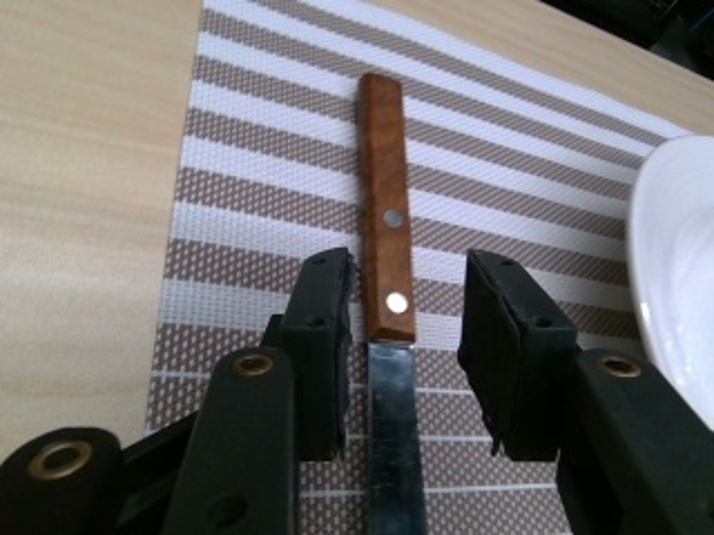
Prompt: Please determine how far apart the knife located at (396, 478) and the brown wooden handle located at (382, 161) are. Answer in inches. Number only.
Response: 3.7

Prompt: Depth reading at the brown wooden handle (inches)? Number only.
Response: 6.0

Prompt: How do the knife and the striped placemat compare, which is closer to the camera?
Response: knife

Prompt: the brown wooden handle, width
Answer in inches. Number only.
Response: 0.5

